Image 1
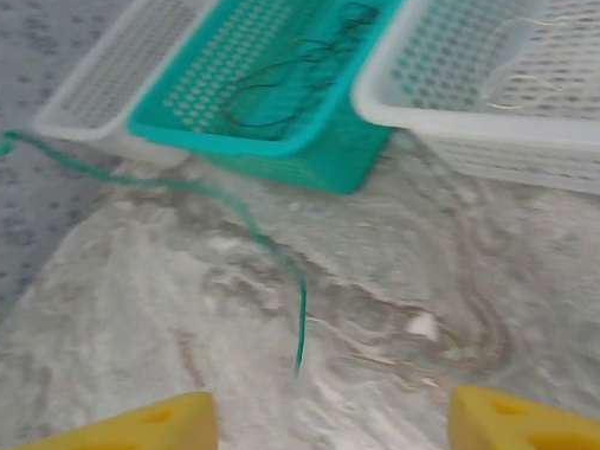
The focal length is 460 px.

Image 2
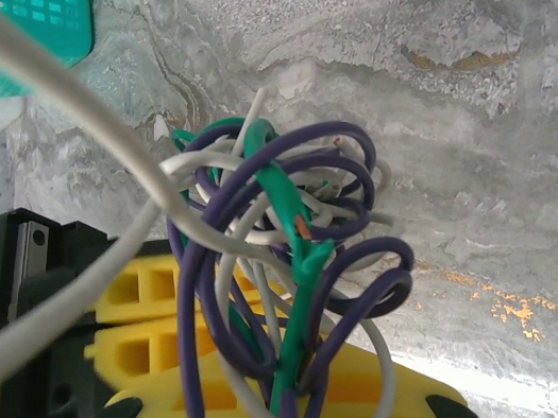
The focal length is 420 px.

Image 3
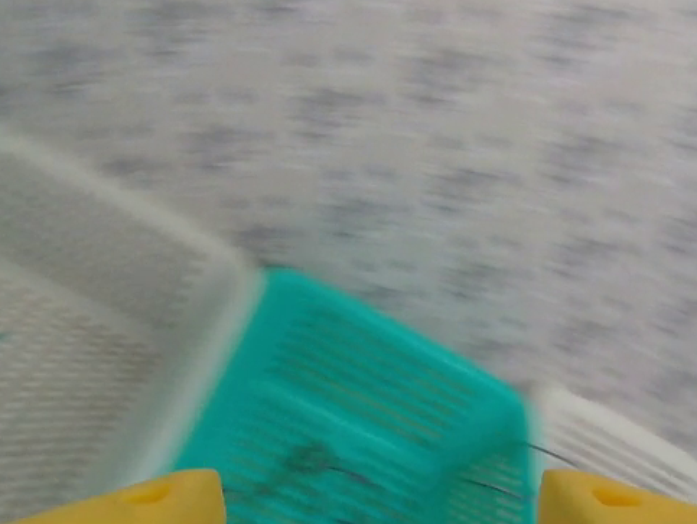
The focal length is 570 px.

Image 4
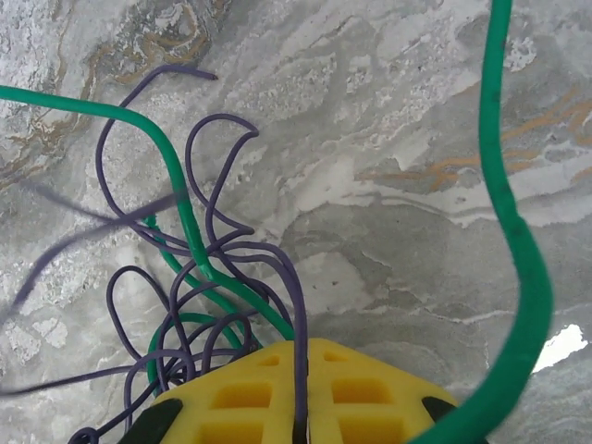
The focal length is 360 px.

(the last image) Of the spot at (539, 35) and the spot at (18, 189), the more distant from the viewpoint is the spot at (18, 189).
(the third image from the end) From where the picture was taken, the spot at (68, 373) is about 127 millimetres away.
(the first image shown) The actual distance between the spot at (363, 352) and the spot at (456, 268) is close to 86 millimetres.
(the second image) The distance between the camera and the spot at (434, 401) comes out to 62 millimetres.
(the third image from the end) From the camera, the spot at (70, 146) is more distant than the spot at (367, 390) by 361 millimetres.
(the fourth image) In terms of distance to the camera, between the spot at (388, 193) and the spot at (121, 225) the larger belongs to the spot at (121, 225).
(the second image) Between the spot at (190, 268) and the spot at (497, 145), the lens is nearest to the spot at (190, 268).
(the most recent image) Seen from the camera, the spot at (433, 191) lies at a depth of 106 millimetres.
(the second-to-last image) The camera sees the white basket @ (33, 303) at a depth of 451 millimetres.
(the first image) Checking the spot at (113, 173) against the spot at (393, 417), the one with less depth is the spot at (393, 417).
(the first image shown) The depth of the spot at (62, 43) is 665 millimetres.
